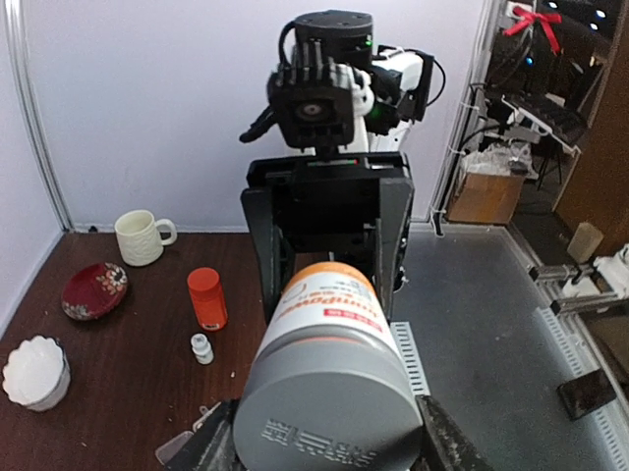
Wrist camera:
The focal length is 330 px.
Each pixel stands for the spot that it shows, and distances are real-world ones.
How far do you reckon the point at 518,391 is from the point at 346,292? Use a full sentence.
Between the point at 518,391 and the point at 346,292, the distance is 21.7 inches.
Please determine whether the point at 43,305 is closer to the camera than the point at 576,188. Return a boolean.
true
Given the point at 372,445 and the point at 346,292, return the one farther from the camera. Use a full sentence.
Between the point at 346,292 and the point at 372,445, the one that lies farther from the camera is the point at 346,292.
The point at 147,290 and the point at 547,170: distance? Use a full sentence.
In the real scene, the point at 147,290 and the point at 547,170 are separated by 166.4 inches, point to point.
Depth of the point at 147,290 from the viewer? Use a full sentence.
In this image, the depth of the point at 147,290 is roughly 23.4 inches.
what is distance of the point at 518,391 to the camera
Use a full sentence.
The point at 518,391 appears at a camera distance of 18.9 inches.
